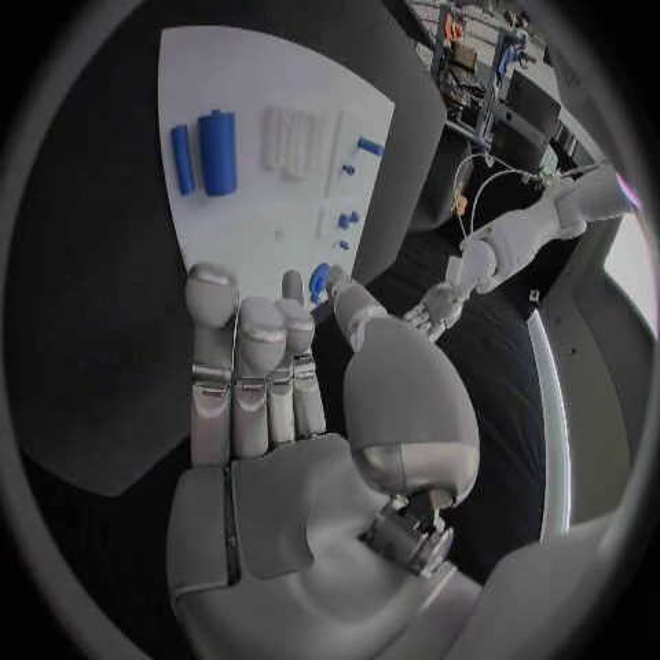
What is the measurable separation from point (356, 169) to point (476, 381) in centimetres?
145.9

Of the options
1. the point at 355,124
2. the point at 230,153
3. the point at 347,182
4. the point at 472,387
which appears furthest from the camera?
the point at 472,387

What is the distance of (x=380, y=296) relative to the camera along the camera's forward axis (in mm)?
1345

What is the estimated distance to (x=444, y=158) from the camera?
3.100 feet

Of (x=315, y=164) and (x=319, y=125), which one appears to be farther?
(x=315, y=164)

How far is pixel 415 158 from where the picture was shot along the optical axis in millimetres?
431

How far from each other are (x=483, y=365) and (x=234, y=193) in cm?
180.3

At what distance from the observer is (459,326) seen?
138.3 centimetres

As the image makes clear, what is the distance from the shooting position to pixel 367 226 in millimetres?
447

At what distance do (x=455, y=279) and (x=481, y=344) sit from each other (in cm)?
154.3

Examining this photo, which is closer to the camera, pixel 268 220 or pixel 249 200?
pixel 249 200

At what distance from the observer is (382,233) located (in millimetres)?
557

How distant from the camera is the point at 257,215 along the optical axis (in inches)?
8.00

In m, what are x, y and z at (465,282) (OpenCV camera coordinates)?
(0.305, -0.081, 0.327)

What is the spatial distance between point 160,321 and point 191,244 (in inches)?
3.38

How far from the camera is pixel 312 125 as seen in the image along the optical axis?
17.7 cm

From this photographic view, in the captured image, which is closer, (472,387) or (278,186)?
(278,186)

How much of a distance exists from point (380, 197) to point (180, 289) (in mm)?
450

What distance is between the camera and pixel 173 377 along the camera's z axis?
0.23 m

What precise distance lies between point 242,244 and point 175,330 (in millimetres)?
127

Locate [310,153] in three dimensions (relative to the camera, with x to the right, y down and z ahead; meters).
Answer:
(-0.019, -0.185, 0.201)

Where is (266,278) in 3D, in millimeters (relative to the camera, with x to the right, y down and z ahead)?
(-89, -63, 271)

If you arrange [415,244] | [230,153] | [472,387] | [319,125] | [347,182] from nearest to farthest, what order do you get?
[230,153]
[319,125]
[347,182]
[472,387]
[415,244]
